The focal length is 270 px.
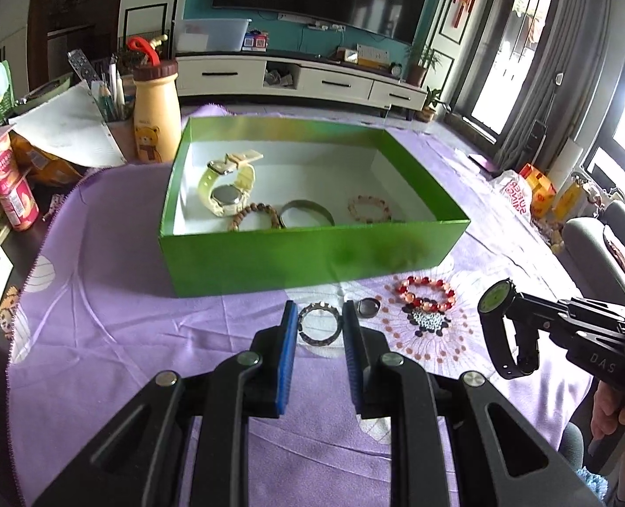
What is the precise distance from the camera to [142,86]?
0.24m

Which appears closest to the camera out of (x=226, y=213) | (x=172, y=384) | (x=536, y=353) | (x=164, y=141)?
(x=172, y=384)

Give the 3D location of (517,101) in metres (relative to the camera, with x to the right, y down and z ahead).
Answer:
(1.881, -1.366, 1.636)

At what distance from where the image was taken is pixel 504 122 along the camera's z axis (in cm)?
202.3

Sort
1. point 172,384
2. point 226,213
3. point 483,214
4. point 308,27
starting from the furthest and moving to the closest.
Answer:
point 308,27 → point 483,214 → point 226,213 → point 172,384

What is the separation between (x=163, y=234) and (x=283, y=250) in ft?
0.28

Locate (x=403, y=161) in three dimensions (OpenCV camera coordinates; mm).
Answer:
(122, -123, 331)

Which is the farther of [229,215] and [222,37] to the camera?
[222,37]

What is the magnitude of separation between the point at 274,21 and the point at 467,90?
220.6 cm

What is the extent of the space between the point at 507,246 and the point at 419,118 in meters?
2.42

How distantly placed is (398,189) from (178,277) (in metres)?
0.30

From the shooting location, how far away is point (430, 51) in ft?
6.00

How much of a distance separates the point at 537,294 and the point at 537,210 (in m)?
1.31

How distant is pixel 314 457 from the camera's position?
14.5cm

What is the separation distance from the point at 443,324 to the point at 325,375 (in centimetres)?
13.2

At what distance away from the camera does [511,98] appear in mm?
1840

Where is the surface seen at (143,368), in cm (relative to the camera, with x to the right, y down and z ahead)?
(-12.5, 8.7, 15.8)

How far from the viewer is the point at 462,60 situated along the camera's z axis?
1980 millimetres

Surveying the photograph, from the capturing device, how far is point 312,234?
18.6 centimetres

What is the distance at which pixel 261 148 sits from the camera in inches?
13.24

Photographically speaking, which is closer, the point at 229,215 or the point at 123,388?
the point at 123,388

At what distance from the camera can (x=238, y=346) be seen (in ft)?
0.63
